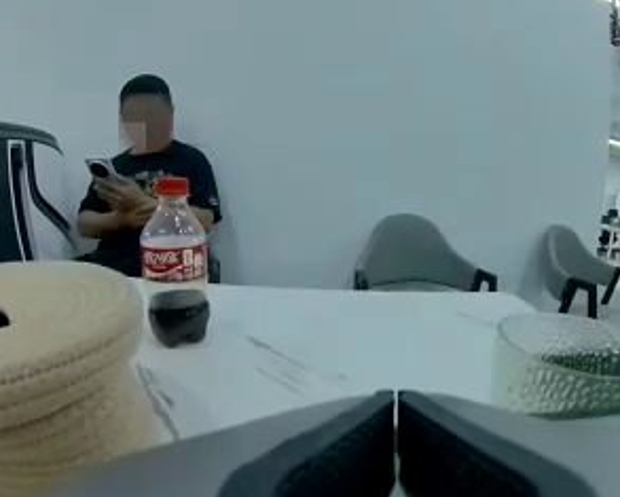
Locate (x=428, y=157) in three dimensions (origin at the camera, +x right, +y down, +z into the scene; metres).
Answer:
(0.462, -0.367, 1.180)

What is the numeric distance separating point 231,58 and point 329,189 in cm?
64.0

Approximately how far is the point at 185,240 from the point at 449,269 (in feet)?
3.614

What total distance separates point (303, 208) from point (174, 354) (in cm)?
98.6

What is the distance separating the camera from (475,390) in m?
0.229

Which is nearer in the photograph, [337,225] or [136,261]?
[136,261]

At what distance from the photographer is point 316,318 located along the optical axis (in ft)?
1.254

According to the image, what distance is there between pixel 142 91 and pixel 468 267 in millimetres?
1323

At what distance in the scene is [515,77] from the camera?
108.3cm

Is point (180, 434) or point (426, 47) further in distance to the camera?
point (426, 47)

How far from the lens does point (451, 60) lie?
1.092m

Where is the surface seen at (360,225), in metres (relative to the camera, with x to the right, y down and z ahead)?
(0.197, -0.092, 1.249)

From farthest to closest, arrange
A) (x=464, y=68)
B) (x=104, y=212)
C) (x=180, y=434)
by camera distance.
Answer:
(x=464, y=68) > (x=104, y=212) > (x=180, y=434)

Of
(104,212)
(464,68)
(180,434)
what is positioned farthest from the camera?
(464,68)

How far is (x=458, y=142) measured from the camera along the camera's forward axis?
1.160 m

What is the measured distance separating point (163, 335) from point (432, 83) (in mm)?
1264

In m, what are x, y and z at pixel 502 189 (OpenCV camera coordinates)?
(0.813, -0.256, 1.186)

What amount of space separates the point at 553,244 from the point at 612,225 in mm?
5285

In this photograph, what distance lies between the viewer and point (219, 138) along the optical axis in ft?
3.967

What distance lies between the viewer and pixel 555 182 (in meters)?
1.163

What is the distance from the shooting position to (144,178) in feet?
3.491

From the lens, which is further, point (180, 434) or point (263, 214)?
point (263, 214)

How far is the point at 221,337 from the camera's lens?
0.335 metres
